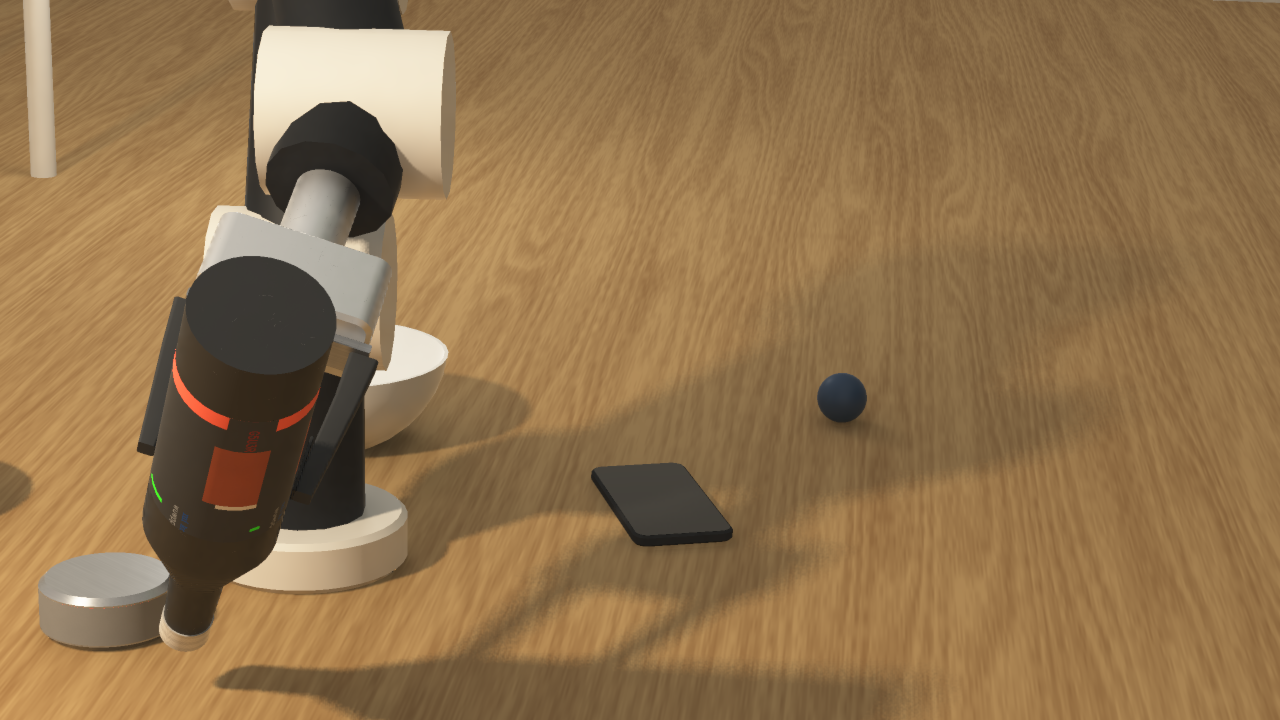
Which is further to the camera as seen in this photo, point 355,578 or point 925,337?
point 925,337

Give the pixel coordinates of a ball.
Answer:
(842, 397)

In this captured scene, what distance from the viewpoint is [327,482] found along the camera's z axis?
1.66 m

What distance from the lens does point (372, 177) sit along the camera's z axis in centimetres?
151.7

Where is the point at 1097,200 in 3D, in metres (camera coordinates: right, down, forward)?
(0.508, -0.177, 2.800)

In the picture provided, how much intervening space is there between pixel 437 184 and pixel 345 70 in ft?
0.29

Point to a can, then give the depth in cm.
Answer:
[103,601], 154.5 cm

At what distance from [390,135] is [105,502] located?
432mm

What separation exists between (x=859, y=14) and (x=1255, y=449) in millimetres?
2111

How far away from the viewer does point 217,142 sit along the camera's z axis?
9.738ft

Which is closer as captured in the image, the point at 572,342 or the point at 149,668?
the point at 149,668

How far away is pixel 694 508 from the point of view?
1802 millimetres

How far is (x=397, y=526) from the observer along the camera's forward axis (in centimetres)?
168.5

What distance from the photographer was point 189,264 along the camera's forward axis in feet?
8.00

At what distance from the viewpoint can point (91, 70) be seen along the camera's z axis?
3379 mm

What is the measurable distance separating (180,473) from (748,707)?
1.261ft

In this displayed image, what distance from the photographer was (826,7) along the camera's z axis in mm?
4060

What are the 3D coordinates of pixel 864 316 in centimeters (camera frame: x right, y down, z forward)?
(20.7, -4.0, 232.4)
